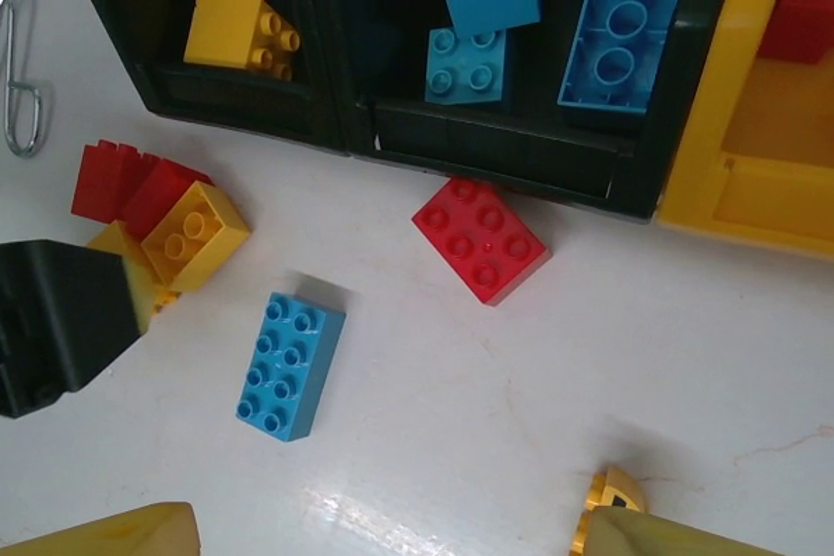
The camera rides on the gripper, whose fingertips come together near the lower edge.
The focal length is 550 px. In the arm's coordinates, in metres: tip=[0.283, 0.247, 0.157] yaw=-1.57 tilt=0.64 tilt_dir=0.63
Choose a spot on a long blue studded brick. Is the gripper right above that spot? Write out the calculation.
Long blue studded brick: pixel (288, 365)
Going straight down, the gripper lands at: (529, 430)
Error right in the image ≈ -0.102 m
Error up in the image ≈ 0.025 m
Image right, in the arm's axes = (cos(yaw), sin(yaw)) = (cos(-1.57), sin(-1.57)) = (0.001, -1.000)
Image up, in the arm's axes = (-sin(yaw), cos(yaw)) = (1.000, 0.001)
Move = error right × image right + error up × image up = -0.102 × (0.001, -1.000) + 0.025 × (1.000, 0.001) = (0.025, 0.102) m
New position = tip + move = (0.283, 0.247) + (0.025, 0.102) = (0.308, 0.349) m
Length of the move = √(0.025² + 0.102²) = 0.105 m
Lined up (within 0.02 m)? 0.105 ≥ 0.02, so no
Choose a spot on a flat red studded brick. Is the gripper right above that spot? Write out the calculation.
Flat red studded brick: pixel (481, 239)
Going straight down, the gripper lands at: (529, 430)
Error right in the image ≈ -0.015 m
Error up in the image ≈ 0.076 m
Image right, in the arm's axes = (cos(yaw), sin(yaw)) = (cos(-1.57), sin(-1.57)) = (0.001, -1.000)
Image up, in the arm's axes = (-sin(yaw), cos(yaw)) = (1.000, 0.001)
Move = error right × image right + error up × image up = -0.015 × (0.001, -1.000) + 0.076 × (1.000, 0.001) = (0.076, 0.015) m
New position = tip + move = (0.283, 0.247) + (0.076, 0.015) = (0.359, 0.262) m
Length of the move = √(0.076² + 0.015²) = 0.077 m
Lined up (within 0.02 m)? 0.077 ≥ 0.02, so no
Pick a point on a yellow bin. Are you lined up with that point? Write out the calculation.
Yellow bin: pixel (764, 197)
Going straight down, the gripper lands at: (529, 430)
Error right in the image ≈ 0.075 m
Error up in the image ≈ 0.077 m
Image right, in the arm's axes = (cos(yaw), sin(yaw)) = (cos(-1.57), sin(-1.57)) = (0.001, -1.000)
Image up, in the arm's axes = (-sin(yaw), cos(yaw)) = (1.000, 0.001)
Move = error right × image right + error up × image up = 0.075 × (0.001, -1.000) + 0.077 × (1.000, 0.001) = (0.077, -0.075) m
New position = tip + move = (0.283, 0.247) + (0.077, -0.075) = (0.360, 0.172) m
Length of the move = √(0.077² + (-0.075)²) = 0.107 m
Lined up (within 0.02 m)? 0.107 ≥ 0.02, so no
